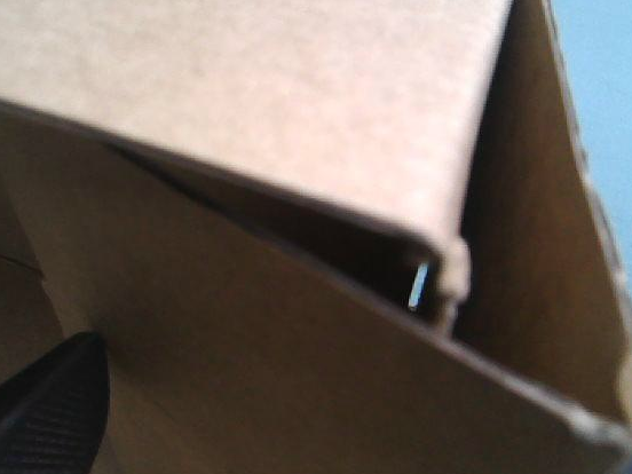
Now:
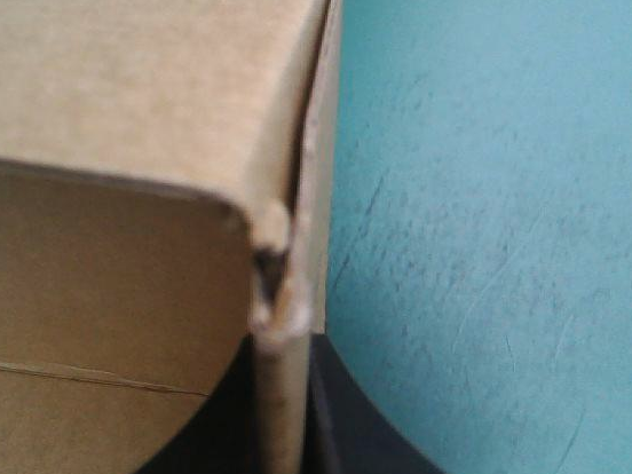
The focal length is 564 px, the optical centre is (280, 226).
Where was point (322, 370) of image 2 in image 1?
on the gripper
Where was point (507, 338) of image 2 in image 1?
hidden
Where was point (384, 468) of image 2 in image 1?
on the gripper
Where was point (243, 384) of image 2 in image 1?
on the gripper
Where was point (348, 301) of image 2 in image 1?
hidden
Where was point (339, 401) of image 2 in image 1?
on the gripper
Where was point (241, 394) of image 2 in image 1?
on the gripper
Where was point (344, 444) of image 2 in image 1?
on the gripper
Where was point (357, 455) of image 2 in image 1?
on the gripper
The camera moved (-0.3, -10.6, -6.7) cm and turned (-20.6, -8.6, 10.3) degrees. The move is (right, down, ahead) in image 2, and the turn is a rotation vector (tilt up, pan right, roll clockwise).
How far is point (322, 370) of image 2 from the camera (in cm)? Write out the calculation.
Same point in image 1: it moves with the camera, so can't triangulate
Depth ≈ 10.1 cm
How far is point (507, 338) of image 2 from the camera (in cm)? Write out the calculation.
Same point in image 1: hidden, so can't triangulate
Depth ≈ 30.5 cm
